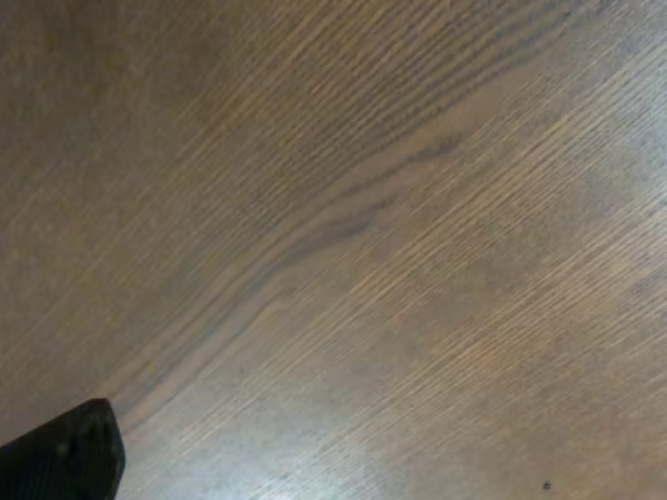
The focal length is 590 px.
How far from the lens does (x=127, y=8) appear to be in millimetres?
218

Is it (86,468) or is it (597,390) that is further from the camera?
(597,390)

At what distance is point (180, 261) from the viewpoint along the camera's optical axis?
0.265m

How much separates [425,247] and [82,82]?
149 millimetres

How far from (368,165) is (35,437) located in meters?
0.165

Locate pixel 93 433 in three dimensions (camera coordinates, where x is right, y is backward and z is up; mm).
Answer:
(-36, -97, -28)

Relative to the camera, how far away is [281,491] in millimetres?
322

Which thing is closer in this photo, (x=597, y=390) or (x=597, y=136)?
(x=597, y=136)

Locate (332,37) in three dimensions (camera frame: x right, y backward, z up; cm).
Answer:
(0.0, -21.1, 7.7)

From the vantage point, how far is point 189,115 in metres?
0.233

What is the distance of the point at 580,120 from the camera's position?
0.210m

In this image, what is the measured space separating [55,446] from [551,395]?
23.4 cm

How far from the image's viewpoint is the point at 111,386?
304 millimetres

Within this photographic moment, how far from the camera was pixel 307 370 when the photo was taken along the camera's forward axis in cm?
28.3

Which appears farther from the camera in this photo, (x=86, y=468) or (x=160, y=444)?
(x=160, y=444)

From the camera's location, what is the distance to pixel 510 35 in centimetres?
20.0

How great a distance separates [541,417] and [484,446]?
0.032 m

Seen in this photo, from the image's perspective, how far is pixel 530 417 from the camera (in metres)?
0.277

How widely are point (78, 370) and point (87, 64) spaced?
15.0cm

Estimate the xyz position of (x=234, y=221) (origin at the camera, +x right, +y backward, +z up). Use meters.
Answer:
(-0.040, -0.252, 0.012)

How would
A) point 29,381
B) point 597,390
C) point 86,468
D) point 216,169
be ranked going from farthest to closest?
point 29,381, point 597,390, point 216,169, point 86,468

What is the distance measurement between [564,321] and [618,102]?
9.8 cm

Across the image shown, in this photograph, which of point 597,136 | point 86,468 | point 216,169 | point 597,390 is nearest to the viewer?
point 86,468
